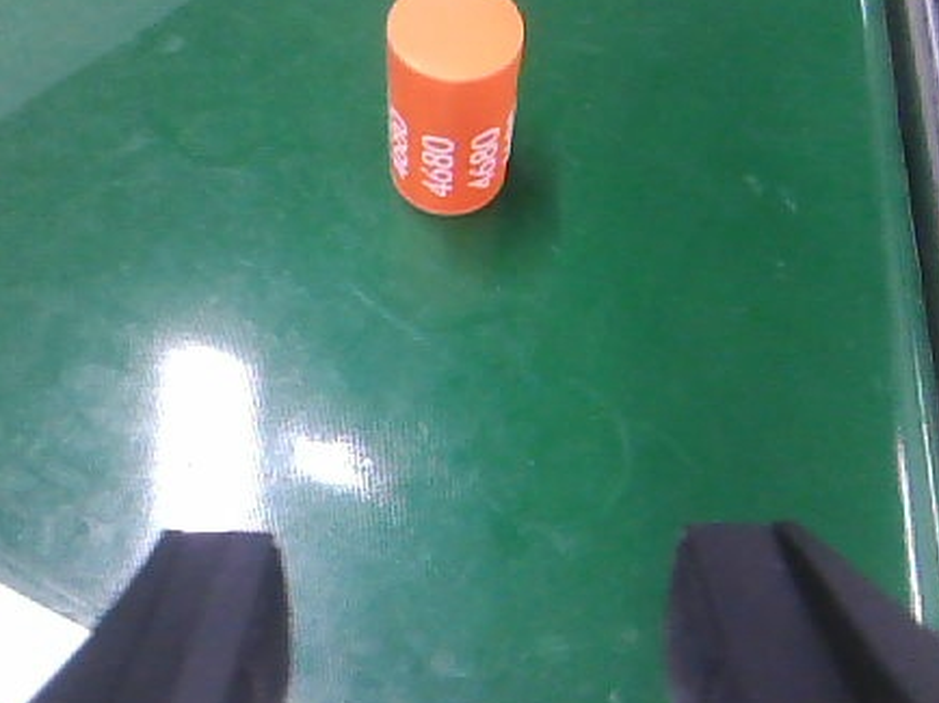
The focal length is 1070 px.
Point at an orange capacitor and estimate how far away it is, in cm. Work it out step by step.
Location: (451, 94)
Endpoints: (388, 95), (518, 95)
Apparent size = 518 - 388 = 130 px
Real size ~ 4.3 cm
Distance = focal length * real size / apparent size = 1070 * 4.3 / 130 = 35.4 cm
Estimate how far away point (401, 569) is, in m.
0.34
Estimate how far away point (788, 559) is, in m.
0.10
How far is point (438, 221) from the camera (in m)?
0.40
